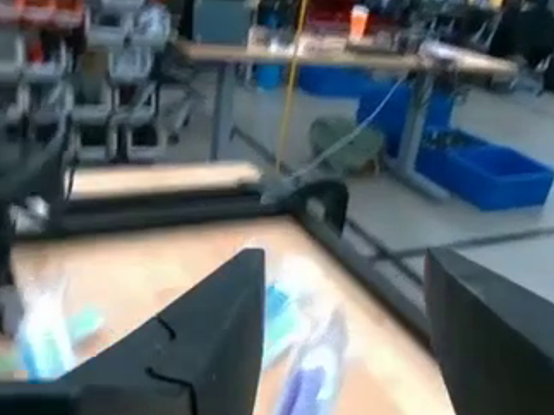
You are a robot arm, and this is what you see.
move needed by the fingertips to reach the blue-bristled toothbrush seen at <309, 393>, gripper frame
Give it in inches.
0 to the left, then 4 down, then 3 forward

